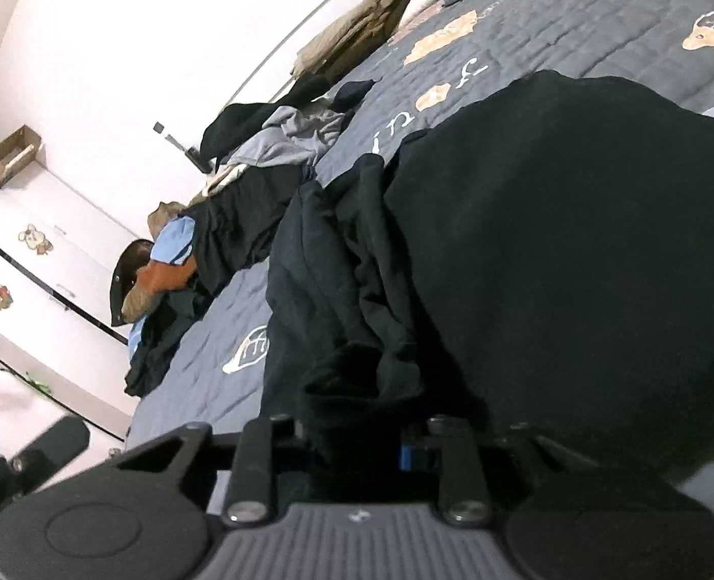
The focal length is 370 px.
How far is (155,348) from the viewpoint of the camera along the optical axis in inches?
27.50

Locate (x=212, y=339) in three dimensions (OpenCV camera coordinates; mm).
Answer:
(-214, 71, 529)

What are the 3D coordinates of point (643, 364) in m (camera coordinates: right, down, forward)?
(0.091, 0.022, 0.093)

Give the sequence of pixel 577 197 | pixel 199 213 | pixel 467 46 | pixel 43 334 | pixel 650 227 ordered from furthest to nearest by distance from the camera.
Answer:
pixel 43 334
pixel 199 213
pixel 467 46
pixel 577 197
pixel 650 227

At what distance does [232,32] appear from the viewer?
145.7 cm

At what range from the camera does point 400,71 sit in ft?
2.330

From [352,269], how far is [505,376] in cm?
11.1

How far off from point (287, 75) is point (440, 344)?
5.911ft

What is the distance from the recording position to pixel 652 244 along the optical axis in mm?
109

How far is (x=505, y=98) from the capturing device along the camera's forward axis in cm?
23.8

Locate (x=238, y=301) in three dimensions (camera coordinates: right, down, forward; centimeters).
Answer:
(-17.0, 1.5, 52.5)

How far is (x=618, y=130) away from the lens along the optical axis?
0.147 metres

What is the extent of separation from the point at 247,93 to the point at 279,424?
193.7cm

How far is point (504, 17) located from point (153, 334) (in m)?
0.907

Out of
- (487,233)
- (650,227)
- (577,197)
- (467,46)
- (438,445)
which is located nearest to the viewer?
(438,445)

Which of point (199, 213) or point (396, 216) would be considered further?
point (199, 213)

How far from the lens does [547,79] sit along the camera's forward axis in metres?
0.220

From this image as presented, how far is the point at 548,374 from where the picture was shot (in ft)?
0.398

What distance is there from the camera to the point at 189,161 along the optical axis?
6.491 ft

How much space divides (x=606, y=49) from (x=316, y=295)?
0.339 meters

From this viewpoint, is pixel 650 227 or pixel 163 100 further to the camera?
pixel 163 100

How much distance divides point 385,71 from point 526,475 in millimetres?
964

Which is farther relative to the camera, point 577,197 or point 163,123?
point 163,123
